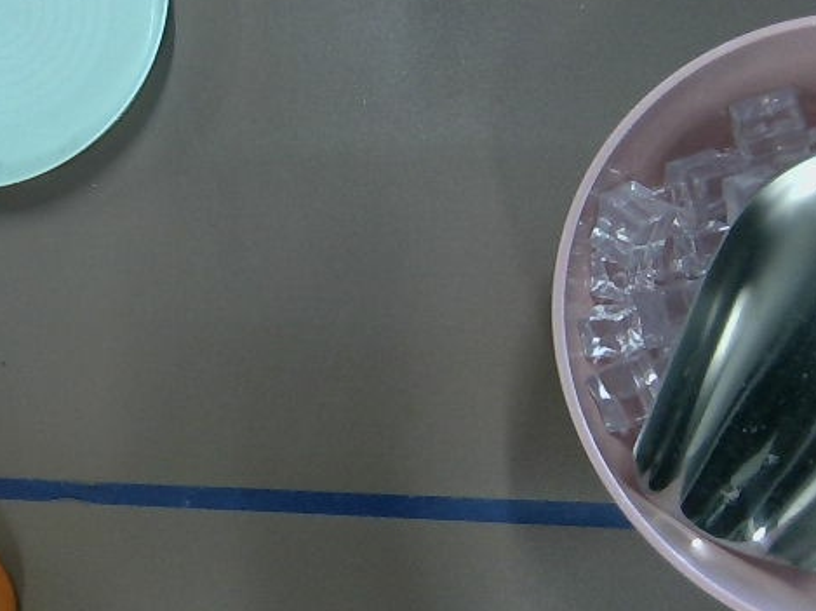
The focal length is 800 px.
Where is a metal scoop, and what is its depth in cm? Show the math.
Location: (743, 446)
Opposite edges: (744, 211), (744, 550)
Apparent span = 550 - 211 = 339 px
Actual span ≈ 11.7 cm
Distance from the camera = focal length * actual span / apparent span = 800 * 11.7 / 339 = 27.6 cm
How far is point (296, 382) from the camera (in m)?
0.366
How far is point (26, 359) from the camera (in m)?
0.384
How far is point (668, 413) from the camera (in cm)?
27.5
